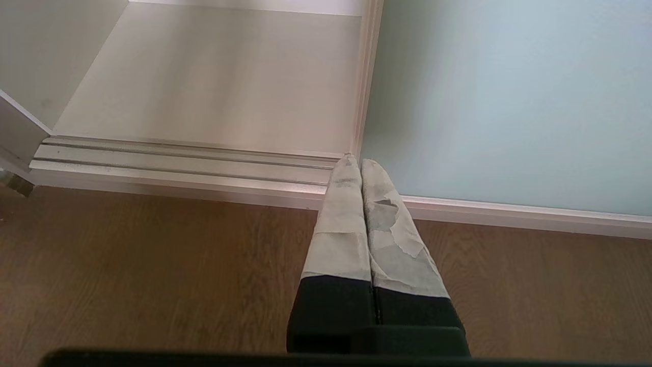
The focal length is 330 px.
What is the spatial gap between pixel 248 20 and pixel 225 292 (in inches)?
28.34

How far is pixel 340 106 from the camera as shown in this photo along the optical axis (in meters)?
0.774

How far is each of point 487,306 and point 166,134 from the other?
2.575 ft

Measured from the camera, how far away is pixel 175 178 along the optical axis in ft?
2.282

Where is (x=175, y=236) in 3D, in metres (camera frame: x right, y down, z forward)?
(-0.328, 0.113, 0.710)

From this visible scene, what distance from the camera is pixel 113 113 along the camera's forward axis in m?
0.763

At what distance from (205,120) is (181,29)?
32.5 cm

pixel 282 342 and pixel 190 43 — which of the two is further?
pixel 190 43

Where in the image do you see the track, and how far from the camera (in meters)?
(178, 157), 0.716 meters

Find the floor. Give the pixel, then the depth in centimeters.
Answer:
(128, 264), 68.0 centimeters

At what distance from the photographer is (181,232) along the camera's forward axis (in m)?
0.715

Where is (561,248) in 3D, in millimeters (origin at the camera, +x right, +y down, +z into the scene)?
(526, 144, 728)

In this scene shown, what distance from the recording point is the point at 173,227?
28.31 inches

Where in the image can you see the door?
(509,102)

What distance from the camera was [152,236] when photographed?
70.8 centimetres

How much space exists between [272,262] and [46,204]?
53.9cm

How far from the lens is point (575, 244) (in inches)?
28.86

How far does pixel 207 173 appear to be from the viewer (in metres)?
0.701
